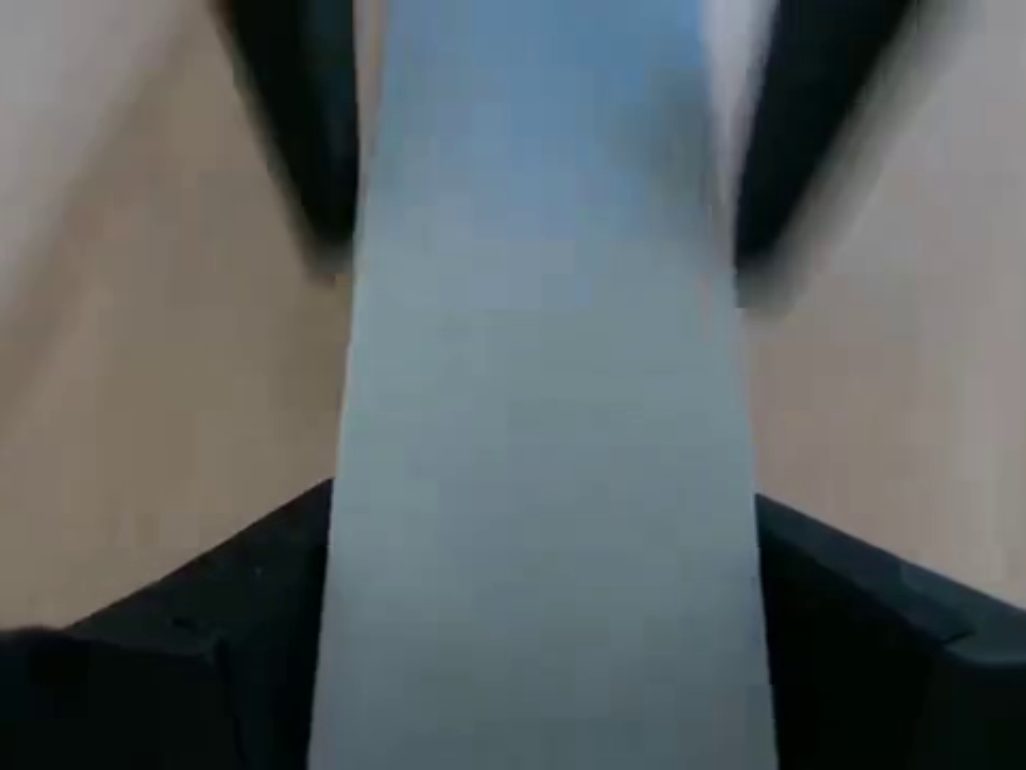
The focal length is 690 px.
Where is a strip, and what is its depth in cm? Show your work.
Location: (535, 430)
Edge pixels: (347, 384), (744, 384)
Span in pixels = 744 - 347 = 397 px
Real span ≈ 4.9 cm
Depth = focal length · real span / span in pixels = 690 · 4.9 / 397 = 8.5 cm
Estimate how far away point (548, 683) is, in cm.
7.2
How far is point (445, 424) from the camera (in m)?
0.08
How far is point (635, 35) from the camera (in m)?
0.10
